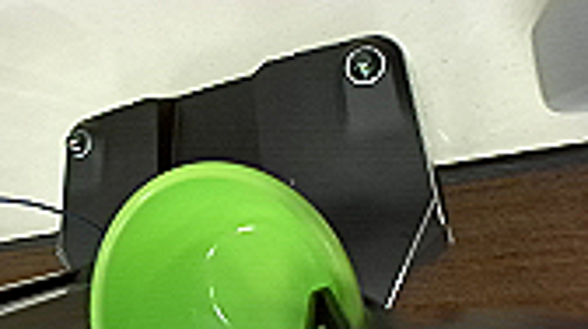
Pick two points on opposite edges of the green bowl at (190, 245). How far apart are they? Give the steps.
Actual size ≈ 11.0 cm
Endpoints: (99, 245), (341, 245)
Apparent size = 341 - 99 = 242 px
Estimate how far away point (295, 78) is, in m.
0.474
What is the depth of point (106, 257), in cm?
14.4
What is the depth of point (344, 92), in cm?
44.5
